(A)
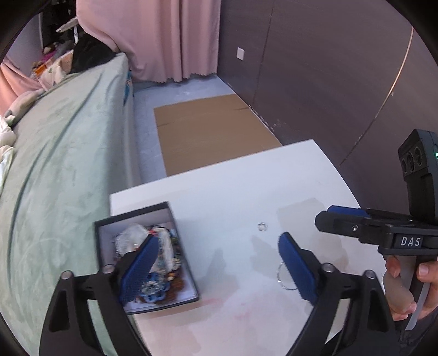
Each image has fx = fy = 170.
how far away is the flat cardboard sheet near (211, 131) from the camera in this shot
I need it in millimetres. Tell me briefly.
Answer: Somewhere near 1000 mm.
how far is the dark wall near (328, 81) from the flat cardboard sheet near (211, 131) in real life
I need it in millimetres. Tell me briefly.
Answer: I'd say 729 mm.
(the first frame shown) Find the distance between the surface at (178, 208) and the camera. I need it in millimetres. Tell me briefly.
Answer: It's 251 mm away.
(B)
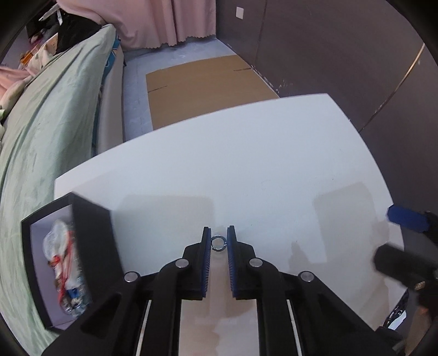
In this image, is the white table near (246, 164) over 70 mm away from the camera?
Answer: yep
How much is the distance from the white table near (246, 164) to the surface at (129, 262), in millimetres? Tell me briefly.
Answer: Straight line: 150 mm.
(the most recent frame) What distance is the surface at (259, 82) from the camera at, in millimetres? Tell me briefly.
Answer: About 850 mm from the camera.
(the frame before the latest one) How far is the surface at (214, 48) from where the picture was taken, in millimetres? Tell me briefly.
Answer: 1136 mm, roughly.
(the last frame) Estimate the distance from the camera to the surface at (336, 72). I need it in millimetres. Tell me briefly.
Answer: Roughly 401 mm.
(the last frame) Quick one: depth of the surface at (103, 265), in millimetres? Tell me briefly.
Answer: It's roughly 100 mm from the lens.
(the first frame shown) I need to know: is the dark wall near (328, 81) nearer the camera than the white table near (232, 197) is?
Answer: nope
